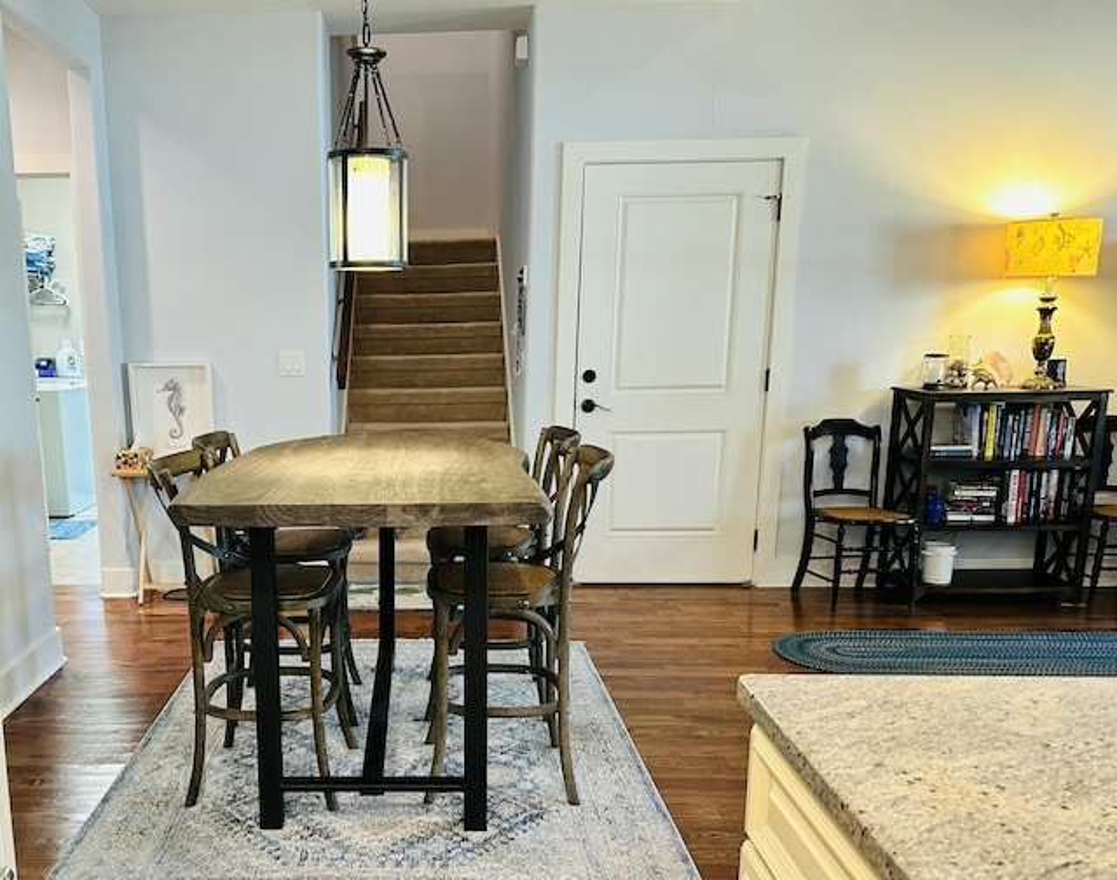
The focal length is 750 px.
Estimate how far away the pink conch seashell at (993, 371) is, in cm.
374.2
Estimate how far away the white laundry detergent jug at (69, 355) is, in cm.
556.2
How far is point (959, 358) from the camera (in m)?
3.652
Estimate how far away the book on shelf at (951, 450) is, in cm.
360.5
